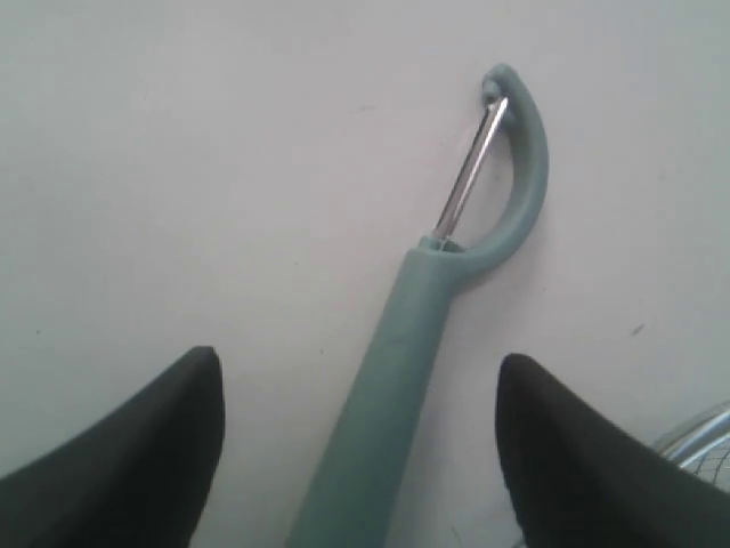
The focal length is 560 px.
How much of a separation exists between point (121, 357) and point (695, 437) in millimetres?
176

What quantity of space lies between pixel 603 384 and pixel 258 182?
12.4 cm

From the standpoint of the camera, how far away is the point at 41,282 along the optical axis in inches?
5.33

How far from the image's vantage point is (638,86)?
0.198 metres

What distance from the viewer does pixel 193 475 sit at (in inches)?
3.95

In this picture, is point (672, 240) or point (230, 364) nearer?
point (230, 364)

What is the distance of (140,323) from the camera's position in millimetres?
141

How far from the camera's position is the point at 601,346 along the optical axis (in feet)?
0.594

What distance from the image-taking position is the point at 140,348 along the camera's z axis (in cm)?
14.0

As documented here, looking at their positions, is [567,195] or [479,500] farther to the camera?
[567,195]

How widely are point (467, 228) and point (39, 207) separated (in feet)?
0.376

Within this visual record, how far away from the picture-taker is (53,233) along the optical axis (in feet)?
0.450

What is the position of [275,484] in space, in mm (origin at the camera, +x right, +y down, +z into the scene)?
(-23, 60, 146)

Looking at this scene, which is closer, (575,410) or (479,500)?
(575,410)

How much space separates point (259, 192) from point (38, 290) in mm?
58

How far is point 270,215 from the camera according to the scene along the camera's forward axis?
0.154 meters

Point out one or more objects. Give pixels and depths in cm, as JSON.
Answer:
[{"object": "peeler", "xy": [394, 344], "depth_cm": 14.6}]

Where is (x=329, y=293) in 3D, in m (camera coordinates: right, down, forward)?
(-0.009, 0.012, 0.156)
